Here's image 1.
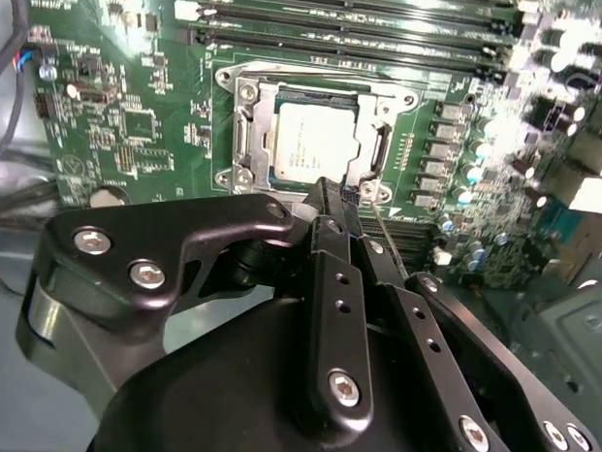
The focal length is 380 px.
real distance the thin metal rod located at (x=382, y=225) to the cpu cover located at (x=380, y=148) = 49 mm
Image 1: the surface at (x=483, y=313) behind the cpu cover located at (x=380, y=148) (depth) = 34 mm
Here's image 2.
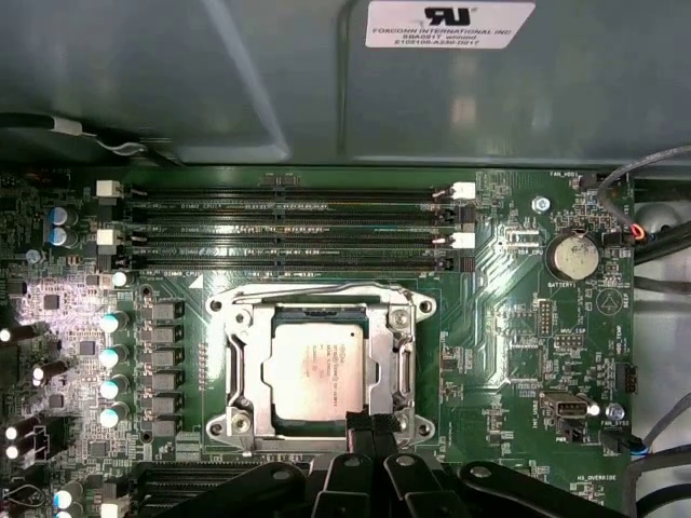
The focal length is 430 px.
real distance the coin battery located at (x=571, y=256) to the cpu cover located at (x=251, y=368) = 149 mm
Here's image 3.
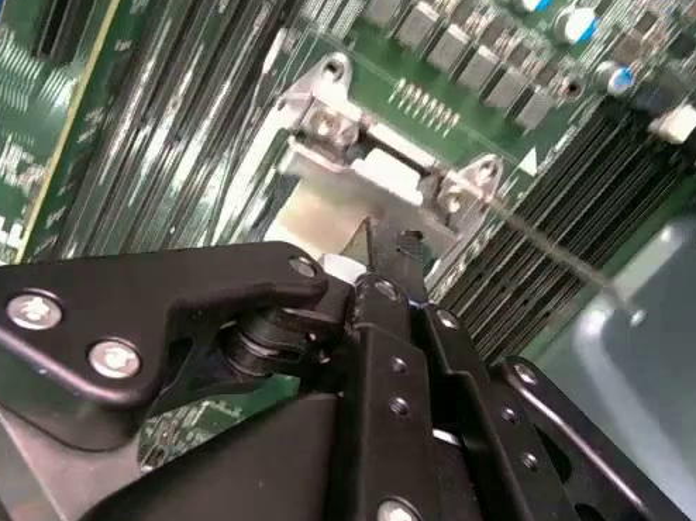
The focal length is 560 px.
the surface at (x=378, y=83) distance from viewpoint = 160 mm
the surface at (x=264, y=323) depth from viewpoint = 107 mm
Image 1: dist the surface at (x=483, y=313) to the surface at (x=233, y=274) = 194 mm
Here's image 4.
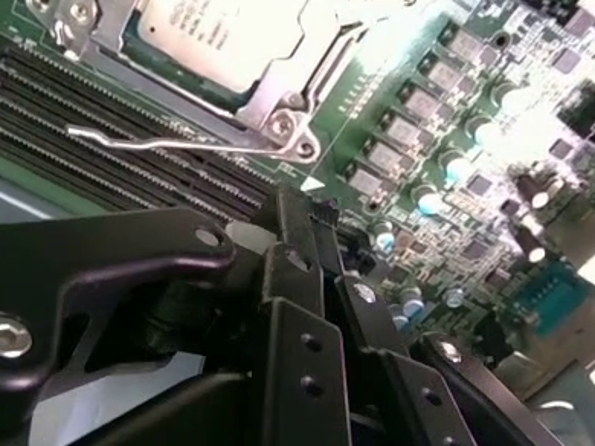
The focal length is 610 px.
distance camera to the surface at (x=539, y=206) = 207 mm
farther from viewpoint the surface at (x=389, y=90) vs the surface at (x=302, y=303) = The surface at (x=389, y=90)
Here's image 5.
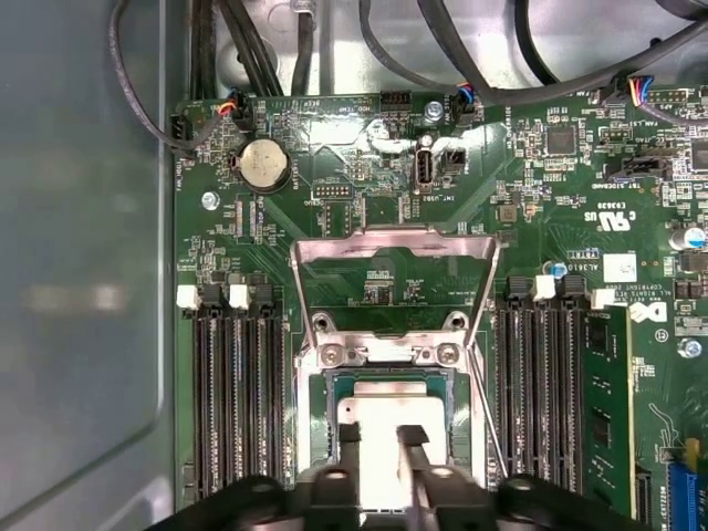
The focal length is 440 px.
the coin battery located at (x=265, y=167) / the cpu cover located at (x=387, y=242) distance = 59 mm
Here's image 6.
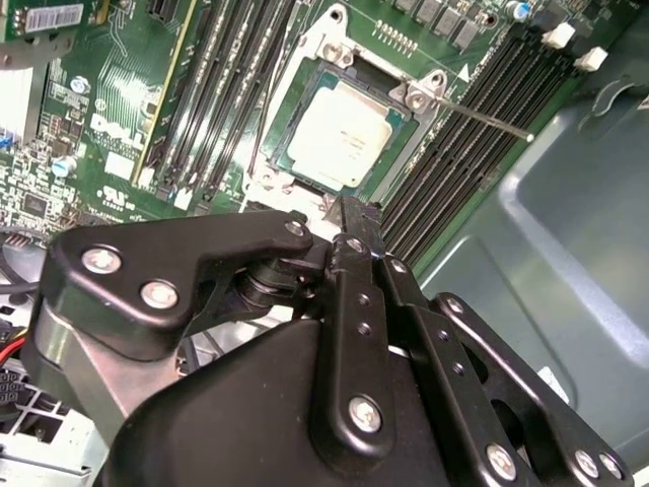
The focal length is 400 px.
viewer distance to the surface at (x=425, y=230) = 235 mm
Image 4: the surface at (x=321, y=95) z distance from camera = 191 mm
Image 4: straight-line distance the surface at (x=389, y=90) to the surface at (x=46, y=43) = 109 mm
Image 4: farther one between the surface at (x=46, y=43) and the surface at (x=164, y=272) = The surface at (x=46, y=43)
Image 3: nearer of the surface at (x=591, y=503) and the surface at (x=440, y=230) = The surface at (x=591, y=503)
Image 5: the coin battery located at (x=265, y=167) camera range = 178 mm
